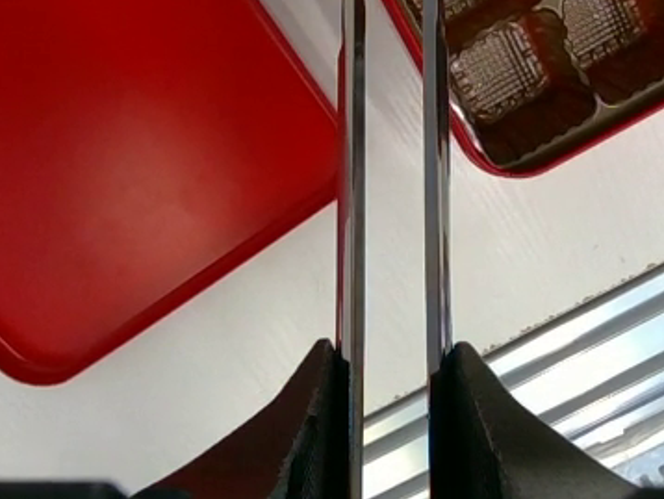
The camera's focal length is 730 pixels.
Could you estimate how far the spot at x=655, y=62 is from the camera?
A. 24 cm
B. 35 cm
Answer: A
distance from camera to the spot at x=134, y=422?
A. 35 cm
B. 20 cm
Answer: A
How far is the spot at x=26, y=462 located from the spot at x=134, y=422?
A. 6 cm
B. 13 cm
C. 1 cm
D. 3 cm
Answer: A
Is the spot at x=26, y=462 or is the spot at x=425, y=195 the farther one from the camera?
A. the spot at x=26, y=462
B. the spot at x=425, y=195
Answer: A
